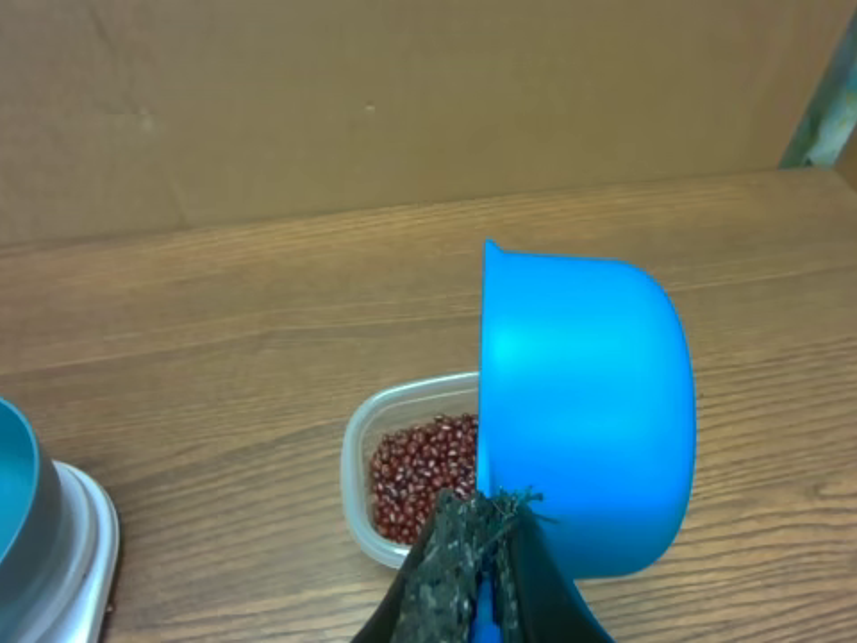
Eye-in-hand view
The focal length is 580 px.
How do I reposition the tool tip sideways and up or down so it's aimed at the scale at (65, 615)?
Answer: left 24.3 cm and down 21.3 cm
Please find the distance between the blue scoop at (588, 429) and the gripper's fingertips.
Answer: 2.3 cm
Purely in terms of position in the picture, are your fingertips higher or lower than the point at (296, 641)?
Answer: higher
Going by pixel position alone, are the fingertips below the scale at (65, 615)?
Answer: no
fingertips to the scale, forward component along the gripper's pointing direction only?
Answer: 14.9 cm
